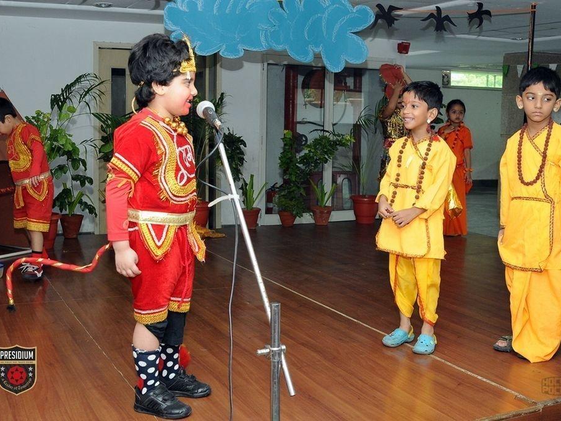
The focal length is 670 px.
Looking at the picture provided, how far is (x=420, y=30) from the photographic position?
7737 millimetres

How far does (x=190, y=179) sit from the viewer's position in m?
2.51

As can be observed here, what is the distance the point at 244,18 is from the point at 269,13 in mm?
186

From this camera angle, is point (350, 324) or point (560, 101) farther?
point (350, 324)

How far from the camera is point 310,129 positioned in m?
7.97

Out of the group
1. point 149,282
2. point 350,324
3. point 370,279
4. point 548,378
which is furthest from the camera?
point 370,279

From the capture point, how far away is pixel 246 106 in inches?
297

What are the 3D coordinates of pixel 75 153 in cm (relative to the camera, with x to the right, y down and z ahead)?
(-185, -51, 605)

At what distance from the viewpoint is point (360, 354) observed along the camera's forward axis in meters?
3.31

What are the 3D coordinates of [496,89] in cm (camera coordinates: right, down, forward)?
(487, -273, 1508)

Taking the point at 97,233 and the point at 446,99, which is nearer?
the point at 97,233

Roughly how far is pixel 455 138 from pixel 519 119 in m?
3.05

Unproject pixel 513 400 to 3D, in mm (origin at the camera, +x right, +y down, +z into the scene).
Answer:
(959, 782, 2749)

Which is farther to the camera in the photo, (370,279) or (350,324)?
(370,279)

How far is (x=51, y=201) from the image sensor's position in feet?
16.0

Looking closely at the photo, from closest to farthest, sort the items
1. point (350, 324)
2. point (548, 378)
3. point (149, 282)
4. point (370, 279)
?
point (149, 282), point (548, 378), point (350, 324), point (370, 279)

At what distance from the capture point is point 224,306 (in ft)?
13.6

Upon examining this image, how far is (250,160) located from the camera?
7.63 m

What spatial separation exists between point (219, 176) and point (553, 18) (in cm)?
396

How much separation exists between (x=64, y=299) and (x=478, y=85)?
1241cm

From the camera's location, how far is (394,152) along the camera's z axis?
3.35 m

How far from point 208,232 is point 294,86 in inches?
86.6

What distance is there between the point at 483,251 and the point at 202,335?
11.4ft
